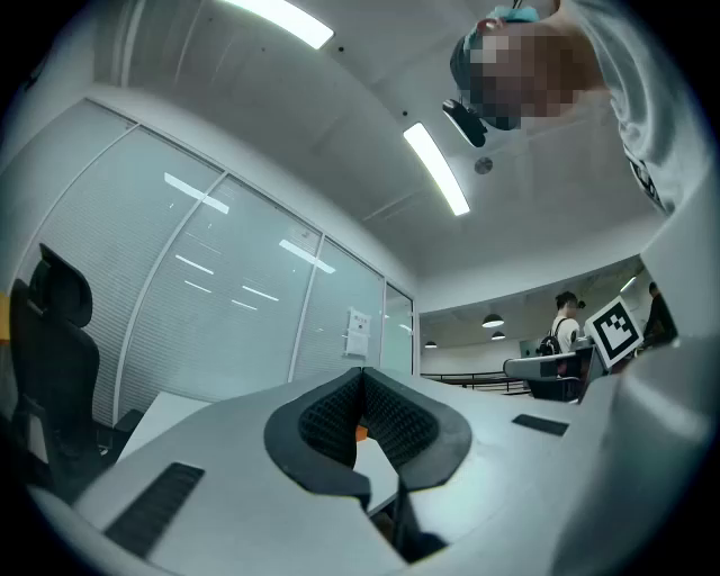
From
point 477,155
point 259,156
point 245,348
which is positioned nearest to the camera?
point 245,348

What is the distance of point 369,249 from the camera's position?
255.0 cm

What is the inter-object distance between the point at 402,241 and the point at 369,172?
1.608 meters

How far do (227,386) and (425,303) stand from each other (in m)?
3.314

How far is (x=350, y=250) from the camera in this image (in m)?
2.154

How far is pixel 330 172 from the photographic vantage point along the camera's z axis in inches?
89.16

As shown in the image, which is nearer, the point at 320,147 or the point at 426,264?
the point at 320,147

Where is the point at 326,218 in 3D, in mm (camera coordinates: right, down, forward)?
(-441, -845, 2007)

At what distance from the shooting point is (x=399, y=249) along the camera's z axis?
3366 mm

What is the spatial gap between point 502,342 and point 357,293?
24.173 ft

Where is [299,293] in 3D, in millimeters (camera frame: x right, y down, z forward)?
(-569, 59, 1495)

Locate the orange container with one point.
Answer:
(358,433)

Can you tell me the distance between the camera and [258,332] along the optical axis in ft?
3.722

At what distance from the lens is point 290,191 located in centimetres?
167.7

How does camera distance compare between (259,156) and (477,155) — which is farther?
(477,155)

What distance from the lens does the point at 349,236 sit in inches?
88.59

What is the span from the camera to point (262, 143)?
1470 millimetres

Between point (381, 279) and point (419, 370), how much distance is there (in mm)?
1799
